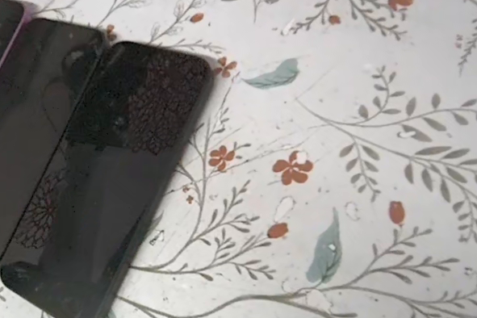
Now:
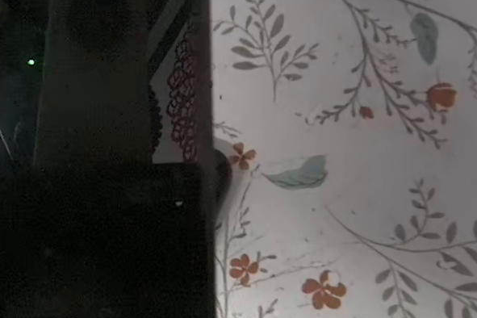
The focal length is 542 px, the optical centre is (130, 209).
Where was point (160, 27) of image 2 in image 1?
moved
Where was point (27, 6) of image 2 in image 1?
moved
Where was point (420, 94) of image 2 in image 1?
out of view
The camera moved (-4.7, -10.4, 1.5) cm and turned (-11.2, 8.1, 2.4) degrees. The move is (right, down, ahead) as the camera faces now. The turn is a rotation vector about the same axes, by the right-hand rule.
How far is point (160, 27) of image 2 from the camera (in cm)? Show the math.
In image 1: it moved, so can't triangulate
Depth ≈ 9.0 cm
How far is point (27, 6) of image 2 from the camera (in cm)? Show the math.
In image 1: it moved, so can't triangulate
Depth ≈ 8.9 cm
